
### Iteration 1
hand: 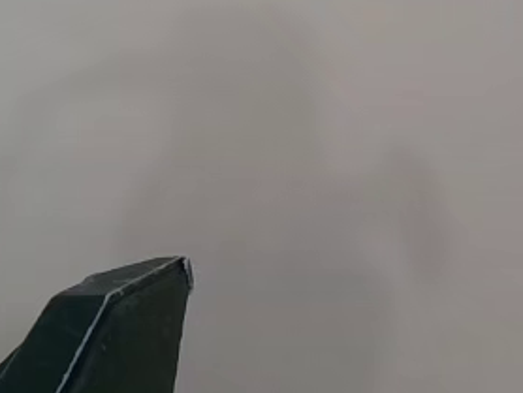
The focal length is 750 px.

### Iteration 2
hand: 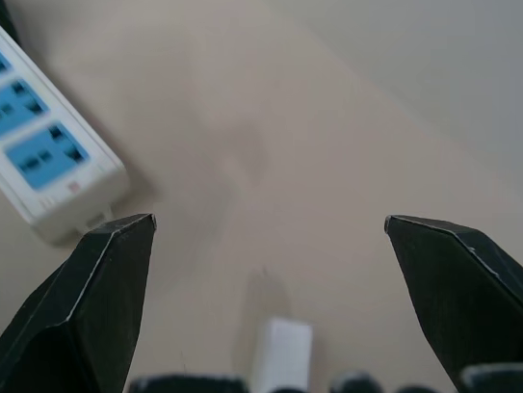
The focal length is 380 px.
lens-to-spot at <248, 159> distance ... 10.1 inches
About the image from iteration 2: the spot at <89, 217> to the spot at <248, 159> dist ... 4.2 inches
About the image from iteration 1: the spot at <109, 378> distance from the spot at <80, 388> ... 0.2 inches
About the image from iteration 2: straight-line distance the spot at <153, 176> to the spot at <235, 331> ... 4.2 inches
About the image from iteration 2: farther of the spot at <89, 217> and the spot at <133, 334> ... The spot at <89, 217>
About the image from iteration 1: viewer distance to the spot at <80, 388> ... 2.7 inches
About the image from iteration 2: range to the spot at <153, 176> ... 9.2 inches
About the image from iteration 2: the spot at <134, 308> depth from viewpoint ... 3.2 inches
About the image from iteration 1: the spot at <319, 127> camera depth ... 10.7 inches
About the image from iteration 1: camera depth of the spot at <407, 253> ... 9.4 inches
